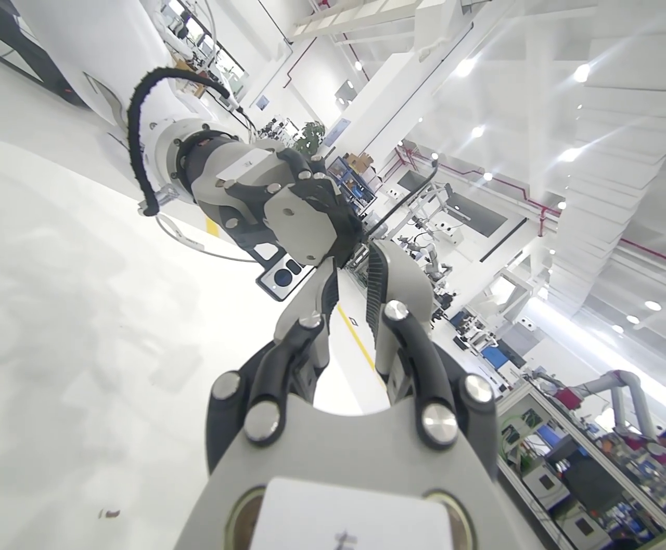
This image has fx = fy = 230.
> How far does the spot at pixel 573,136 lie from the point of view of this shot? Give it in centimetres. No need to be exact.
435cm
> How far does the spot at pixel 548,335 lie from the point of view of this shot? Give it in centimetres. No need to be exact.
641cm
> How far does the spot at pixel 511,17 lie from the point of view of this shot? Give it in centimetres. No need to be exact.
398cm
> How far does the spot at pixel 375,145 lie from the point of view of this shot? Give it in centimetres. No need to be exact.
512cm
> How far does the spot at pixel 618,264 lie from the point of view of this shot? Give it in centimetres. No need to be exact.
509cm
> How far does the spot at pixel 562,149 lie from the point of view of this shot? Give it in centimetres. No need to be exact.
462cm
